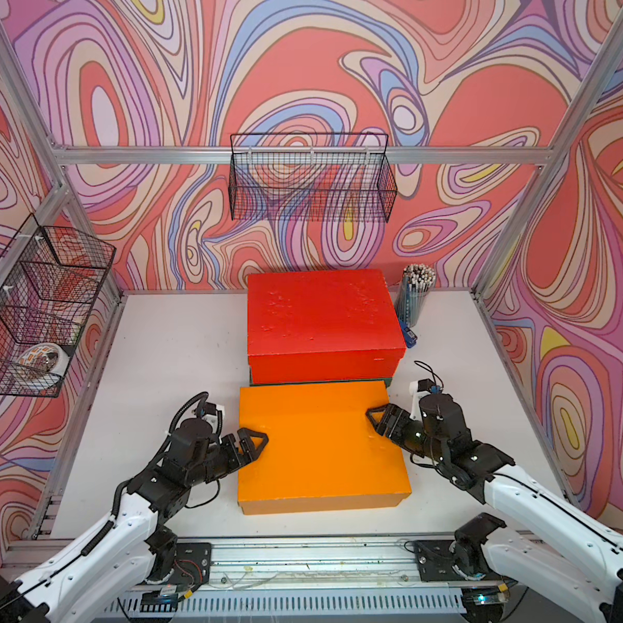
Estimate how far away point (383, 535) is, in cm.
79.9
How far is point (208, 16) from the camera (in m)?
0.736
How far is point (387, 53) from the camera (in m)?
0.784
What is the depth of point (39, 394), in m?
0.695
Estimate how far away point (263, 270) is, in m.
1.213
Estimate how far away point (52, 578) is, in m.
0.451
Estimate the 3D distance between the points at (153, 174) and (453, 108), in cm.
72.6
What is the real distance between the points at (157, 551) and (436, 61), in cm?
108.4
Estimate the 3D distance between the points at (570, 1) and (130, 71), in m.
0.869
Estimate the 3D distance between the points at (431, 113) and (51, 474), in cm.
122.5
